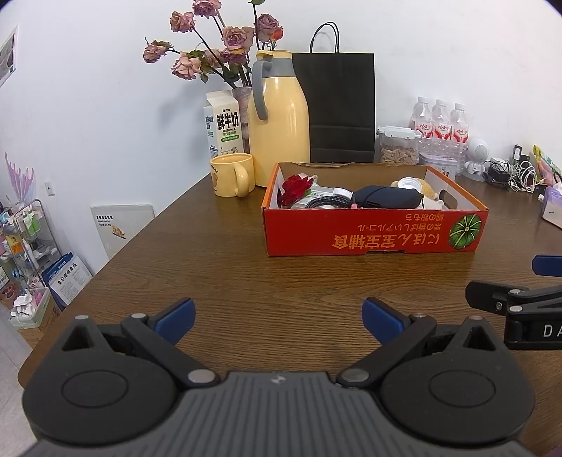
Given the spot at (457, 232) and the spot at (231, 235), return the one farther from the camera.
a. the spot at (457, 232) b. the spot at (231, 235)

b

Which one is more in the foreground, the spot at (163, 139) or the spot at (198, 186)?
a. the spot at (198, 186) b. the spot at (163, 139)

a

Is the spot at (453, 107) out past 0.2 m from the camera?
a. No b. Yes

b

